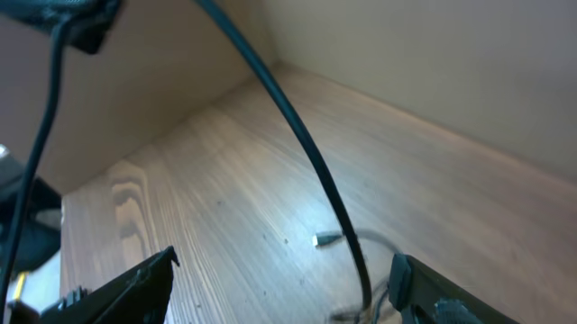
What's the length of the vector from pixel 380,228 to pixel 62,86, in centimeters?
79.6cm
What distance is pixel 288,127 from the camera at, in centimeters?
72.5cm
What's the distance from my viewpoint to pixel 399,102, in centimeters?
63.4cm
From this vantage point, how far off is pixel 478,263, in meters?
0.387m
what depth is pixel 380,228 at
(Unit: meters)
0.467m
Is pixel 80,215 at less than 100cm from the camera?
yes
